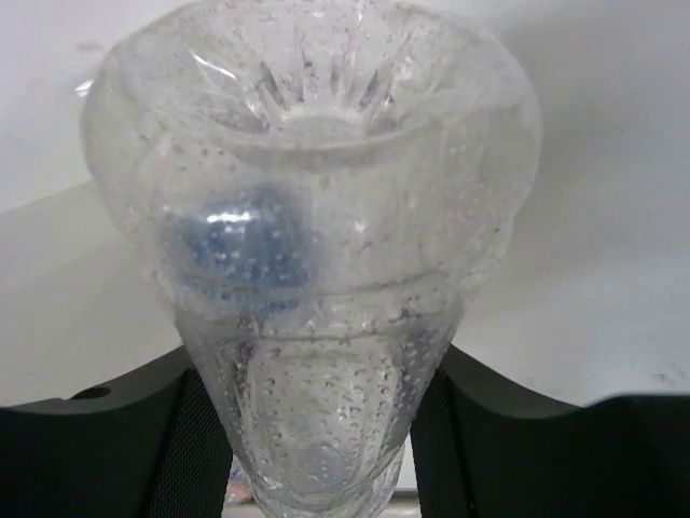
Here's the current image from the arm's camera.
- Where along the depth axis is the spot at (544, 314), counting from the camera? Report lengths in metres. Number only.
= 0.282
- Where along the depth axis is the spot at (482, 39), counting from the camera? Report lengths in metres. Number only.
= 0.199
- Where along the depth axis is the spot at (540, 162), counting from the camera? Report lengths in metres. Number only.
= 0.228
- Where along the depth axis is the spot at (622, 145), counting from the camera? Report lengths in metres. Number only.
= 0.212
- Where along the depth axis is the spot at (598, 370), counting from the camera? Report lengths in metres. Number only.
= 0.295
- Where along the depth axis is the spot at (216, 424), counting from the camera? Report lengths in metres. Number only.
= 0.103
